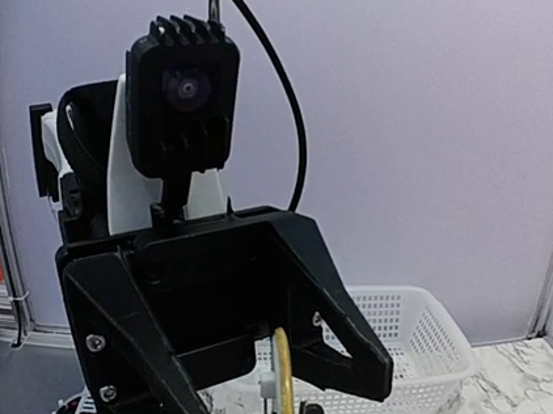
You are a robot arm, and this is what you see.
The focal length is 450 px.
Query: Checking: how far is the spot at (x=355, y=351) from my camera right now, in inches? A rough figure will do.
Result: Its depth is about 5in.
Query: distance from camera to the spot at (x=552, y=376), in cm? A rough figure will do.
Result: That's 65cm.
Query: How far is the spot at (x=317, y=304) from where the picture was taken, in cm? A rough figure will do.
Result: 15cm, roughly.
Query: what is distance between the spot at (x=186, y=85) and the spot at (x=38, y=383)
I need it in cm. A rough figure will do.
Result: Close to 67cm.
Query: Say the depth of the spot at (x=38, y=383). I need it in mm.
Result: Close to 616mm.
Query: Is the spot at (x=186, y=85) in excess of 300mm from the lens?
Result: No
